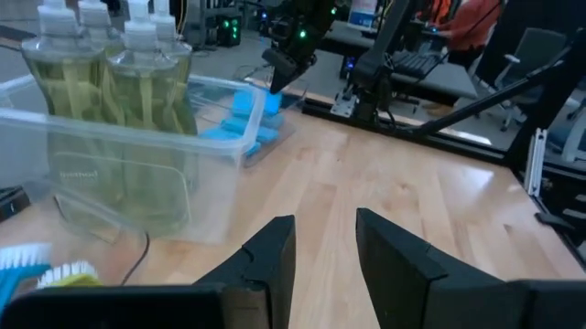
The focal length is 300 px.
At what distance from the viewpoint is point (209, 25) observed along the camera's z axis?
15.873 feet

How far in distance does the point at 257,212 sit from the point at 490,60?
4511 mm

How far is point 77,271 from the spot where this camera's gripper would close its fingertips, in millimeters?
210

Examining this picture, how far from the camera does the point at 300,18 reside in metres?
0.488

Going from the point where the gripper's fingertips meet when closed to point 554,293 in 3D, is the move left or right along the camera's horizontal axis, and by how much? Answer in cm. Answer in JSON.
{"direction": "right", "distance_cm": 2.1}

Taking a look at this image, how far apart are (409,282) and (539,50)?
14.709ft

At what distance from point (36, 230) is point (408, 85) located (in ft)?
3.505

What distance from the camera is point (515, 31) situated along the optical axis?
352.3 cm

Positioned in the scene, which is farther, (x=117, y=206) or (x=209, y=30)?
(x=209, y=30)

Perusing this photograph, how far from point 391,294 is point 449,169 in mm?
636

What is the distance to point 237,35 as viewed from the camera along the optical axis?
17.018 feet

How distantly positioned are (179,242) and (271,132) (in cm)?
31.0

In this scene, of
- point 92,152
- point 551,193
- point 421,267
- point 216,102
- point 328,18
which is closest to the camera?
point 421,267

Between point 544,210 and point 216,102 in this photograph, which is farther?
point 544,210

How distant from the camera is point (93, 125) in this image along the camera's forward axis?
0.254 metres

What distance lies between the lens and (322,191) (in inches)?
19.24

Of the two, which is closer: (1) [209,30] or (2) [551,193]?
(2) [551,193]

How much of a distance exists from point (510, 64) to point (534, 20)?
1.618ft

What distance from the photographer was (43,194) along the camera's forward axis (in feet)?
1.056

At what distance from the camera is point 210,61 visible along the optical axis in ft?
13.352

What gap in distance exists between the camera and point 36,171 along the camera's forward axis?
297 mm

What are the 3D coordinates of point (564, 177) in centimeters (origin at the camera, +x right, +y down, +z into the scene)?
(61.1, 2.3, 66.6)

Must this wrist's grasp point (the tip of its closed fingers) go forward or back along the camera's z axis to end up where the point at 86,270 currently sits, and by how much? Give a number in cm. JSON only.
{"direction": "forward", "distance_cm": 11.1}

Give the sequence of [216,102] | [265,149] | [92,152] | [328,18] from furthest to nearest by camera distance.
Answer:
[265,149] > [328,18] > [216,102] > [92,152]

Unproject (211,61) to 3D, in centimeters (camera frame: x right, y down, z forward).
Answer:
(-114.1, -145.1, 404.4)

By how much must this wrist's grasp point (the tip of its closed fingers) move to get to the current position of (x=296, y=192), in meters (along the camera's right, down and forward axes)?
(-0.009, 0.021, 0.365)

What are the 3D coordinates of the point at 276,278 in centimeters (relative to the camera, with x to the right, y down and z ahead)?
(-0.4, 2.5, 6.7)
